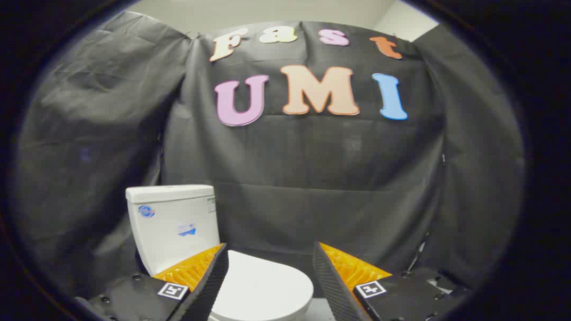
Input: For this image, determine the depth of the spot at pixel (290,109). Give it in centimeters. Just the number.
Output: 77.4
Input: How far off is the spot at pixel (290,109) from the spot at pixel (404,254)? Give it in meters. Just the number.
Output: 1.095
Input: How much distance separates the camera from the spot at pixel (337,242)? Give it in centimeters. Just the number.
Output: 73.1
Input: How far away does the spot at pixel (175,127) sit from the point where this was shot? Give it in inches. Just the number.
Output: 33.1
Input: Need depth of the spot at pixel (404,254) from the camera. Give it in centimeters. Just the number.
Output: 67.5
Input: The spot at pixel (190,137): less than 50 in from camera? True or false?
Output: True.
